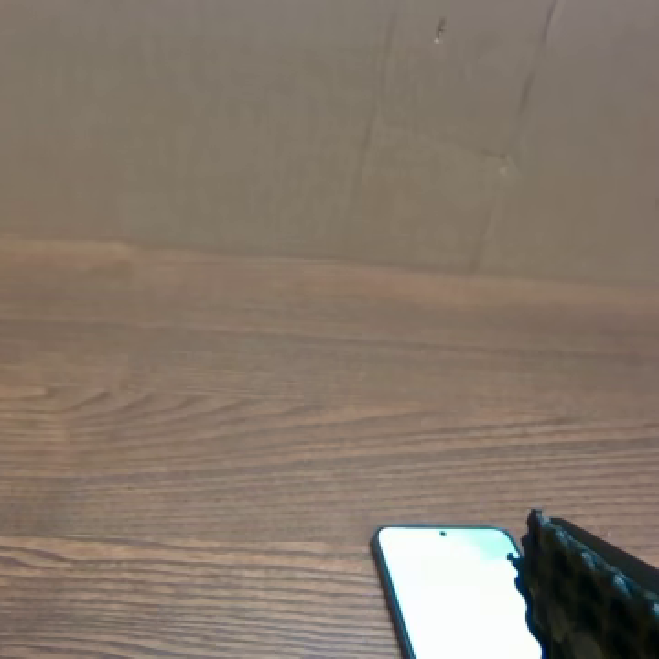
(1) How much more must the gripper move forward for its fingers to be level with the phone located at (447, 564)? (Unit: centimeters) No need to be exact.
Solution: 15 centimeters from the fingertips.
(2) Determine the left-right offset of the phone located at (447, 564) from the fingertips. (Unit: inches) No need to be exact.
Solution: Best guess: 4 inches right.
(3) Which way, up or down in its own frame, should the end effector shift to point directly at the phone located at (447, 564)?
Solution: Shift down.
